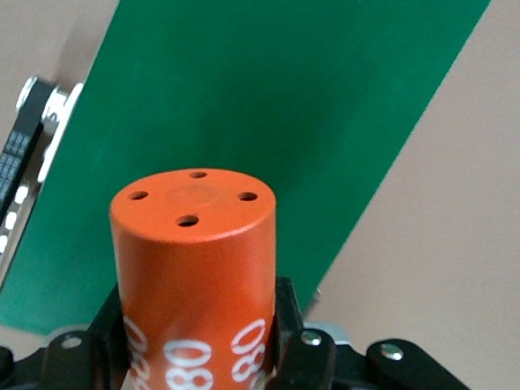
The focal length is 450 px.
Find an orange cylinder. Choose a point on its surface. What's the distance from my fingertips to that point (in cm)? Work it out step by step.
Where the fingertips would meet: at (205, 301), depth ~ 16.4 cm
Orange cylinder: at (191, 230), depth ~ 10.3 cm
Ahead = object depth - fingertip depth = 10.3 - 16.4 = -6.1 cm
Right of the fingertips ~ 0.1 cm
Down from the fingertips ~ -4.0 cm
Straight-line distance = sqrt(ahead**2 + right**2 + down**2) = sqrt((-6.1)**2 + 0.1**2 + (-4.0)**2) = 7.3 cm
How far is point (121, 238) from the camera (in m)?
0.108
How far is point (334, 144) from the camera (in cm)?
21.3
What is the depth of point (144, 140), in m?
0.202
